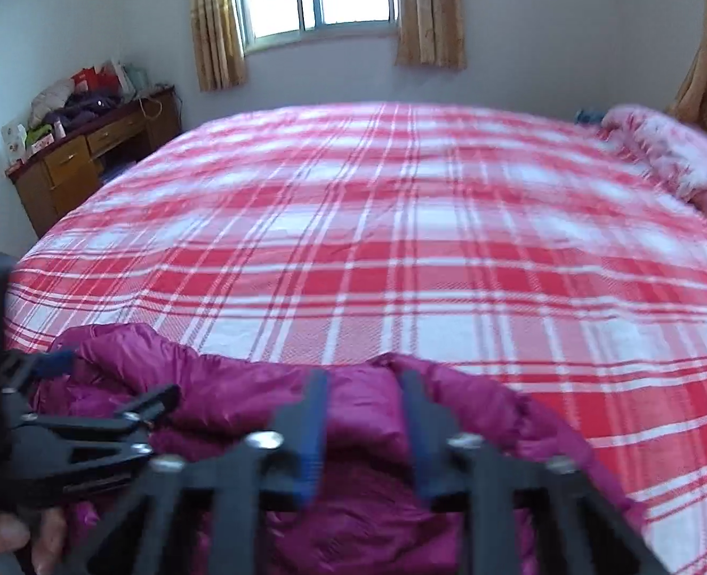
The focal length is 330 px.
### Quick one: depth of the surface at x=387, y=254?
Around 0.281 meters.

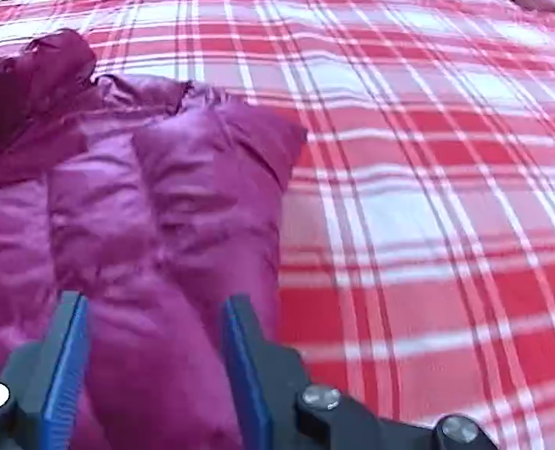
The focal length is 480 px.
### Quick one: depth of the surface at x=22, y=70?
Around 0.235 meters.

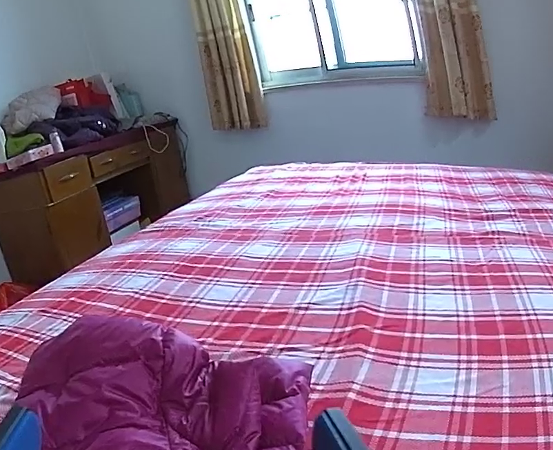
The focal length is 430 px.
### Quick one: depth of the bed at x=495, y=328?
Around 0.461 meters.

